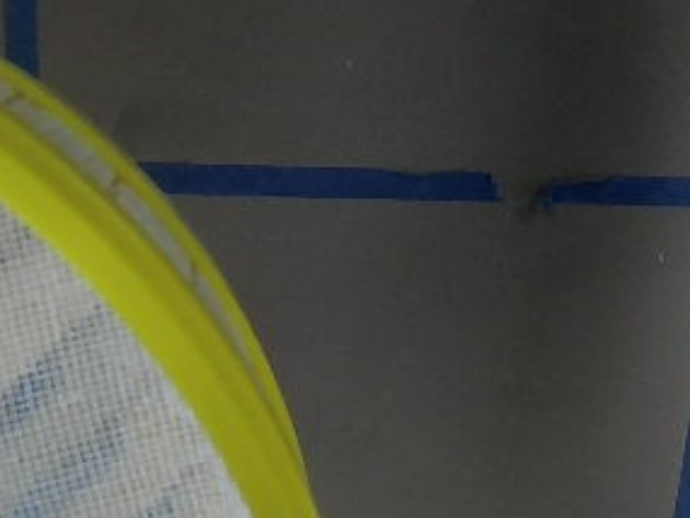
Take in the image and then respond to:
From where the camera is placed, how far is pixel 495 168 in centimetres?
37.2

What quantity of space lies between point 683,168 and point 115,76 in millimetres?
189

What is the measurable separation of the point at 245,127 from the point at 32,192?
0.231 metres

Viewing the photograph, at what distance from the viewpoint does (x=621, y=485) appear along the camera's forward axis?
407 millimetres

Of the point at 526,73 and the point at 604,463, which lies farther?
the point at 604,463

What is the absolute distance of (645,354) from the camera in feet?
1.302

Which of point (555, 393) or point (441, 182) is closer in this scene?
point (441, 182)

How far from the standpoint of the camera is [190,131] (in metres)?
0.353

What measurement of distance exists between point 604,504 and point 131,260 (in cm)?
31.5

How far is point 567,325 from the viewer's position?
0.390 m

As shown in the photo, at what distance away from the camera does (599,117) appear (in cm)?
37.4

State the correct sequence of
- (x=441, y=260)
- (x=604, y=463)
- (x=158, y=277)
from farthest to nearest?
(x=604, y=463) > (x=441, y=260) > (x=158, y=277)

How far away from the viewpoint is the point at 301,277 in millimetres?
370

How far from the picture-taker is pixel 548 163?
37.5cm

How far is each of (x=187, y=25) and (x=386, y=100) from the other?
6.7 cm

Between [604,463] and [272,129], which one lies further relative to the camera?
[604,463]

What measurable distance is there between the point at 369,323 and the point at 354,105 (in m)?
0.073

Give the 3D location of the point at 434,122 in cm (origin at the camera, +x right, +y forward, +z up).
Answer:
(2.8, 36.6, 4.4)

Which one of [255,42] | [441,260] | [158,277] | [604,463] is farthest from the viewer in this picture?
[604,463]

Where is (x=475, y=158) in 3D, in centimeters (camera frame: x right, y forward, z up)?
(4.2, 37.1, 3.2)

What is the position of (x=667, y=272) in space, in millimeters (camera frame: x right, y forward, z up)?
(109, 391, -5)

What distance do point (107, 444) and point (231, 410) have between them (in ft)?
0.116

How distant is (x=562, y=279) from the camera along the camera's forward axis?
385 mm
